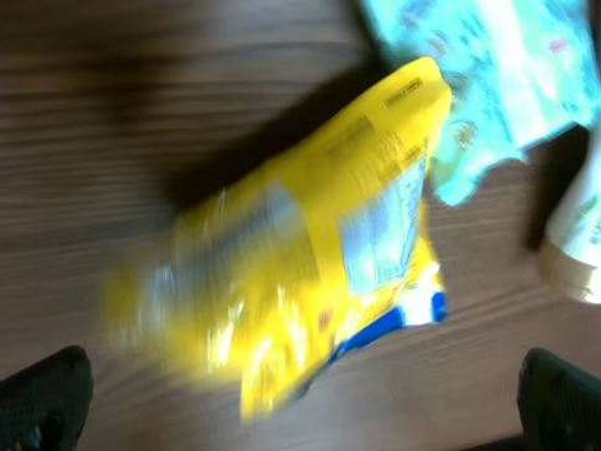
In this image, the depth of pixel <581, 120> is roughly 0.163m.
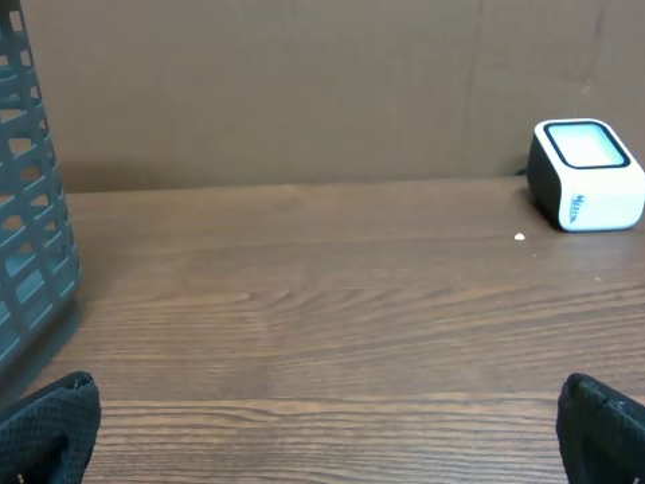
In this image, the depth of pixel <630, 246> is roughly 0.441m.
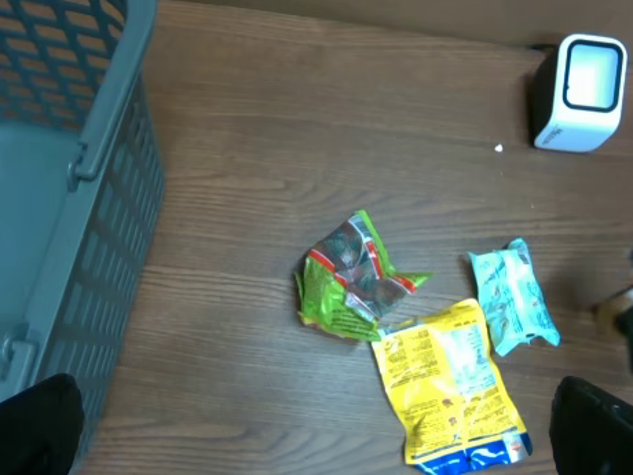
In this image, the depth of pixel <35, 249> is roughly 0.477m.
